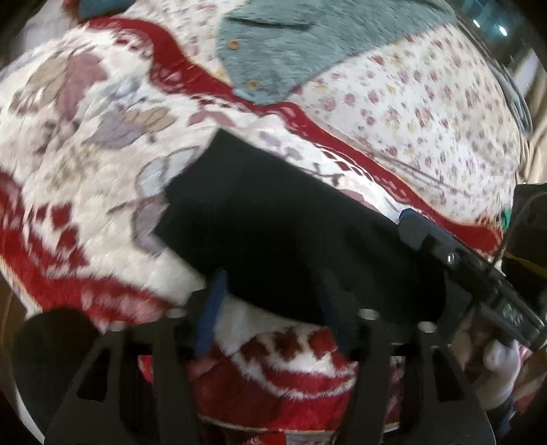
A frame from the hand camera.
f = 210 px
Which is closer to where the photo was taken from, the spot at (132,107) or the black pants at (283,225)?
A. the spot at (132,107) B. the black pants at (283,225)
B.
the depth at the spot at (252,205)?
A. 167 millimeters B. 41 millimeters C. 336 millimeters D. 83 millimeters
A.
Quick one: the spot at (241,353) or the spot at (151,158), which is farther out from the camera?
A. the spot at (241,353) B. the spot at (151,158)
B.
